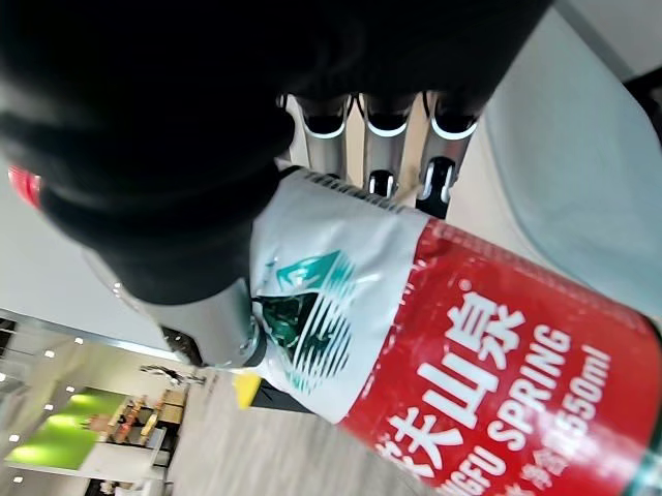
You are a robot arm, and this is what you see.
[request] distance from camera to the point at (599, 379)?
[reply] 6.8cm
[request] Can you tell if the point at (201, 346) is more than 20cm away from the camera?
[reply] No
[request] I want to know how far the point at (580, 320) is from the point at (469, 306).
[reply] 2.3cm
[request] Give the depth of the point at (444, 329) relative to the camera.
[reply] 7.7cm
